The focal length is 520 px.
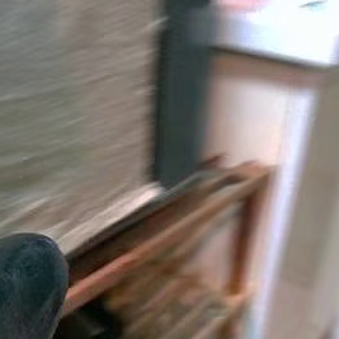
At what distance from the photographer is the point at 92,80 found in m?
0.334

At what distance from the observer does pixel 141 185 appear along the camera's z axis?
41.6 centimetres

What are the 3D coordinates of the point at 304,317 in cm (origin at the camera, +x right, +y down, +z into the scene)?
(23.6, 25.8, 87.5)

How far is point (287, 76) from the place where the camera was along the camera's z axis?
0.567 metres

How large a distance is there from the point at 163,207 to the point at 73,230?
13.5cm

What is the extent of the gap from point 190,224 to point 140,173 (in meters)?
0.085

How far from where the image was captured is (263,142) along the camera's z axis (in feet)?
2.002

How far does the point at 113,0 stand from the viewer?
330 mm

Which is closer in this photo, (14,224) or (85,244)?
(14,224)

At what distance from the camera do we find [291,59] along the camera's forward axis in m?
0.549

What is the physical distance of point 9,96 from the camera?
0.930ft

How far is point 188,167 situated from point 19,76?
0.222 meters

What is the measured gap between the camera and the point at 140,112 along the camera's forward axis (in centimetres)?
38.6

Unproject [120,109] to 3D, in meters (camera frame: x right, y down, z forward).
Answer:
(-0.034, -0.041, 0.365)

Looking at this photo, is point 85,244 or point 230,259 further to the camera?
point 230,259

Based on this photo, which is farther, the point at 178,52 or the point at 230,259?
the point at 230,259

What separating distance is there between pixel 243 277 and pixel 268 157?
166 mm

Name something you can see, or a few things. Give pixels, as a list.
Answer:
- rack (162, 257)
